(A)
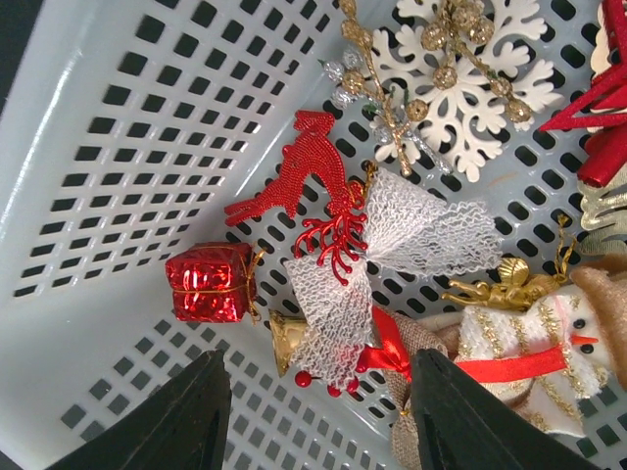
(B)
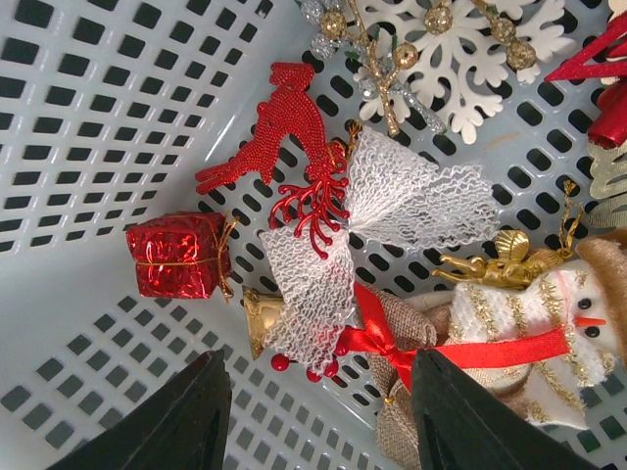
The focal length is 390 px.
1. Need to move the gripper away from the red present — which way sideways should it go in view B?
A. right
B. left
A.
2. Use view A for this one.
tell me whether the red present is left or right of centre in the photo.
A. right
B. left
B.
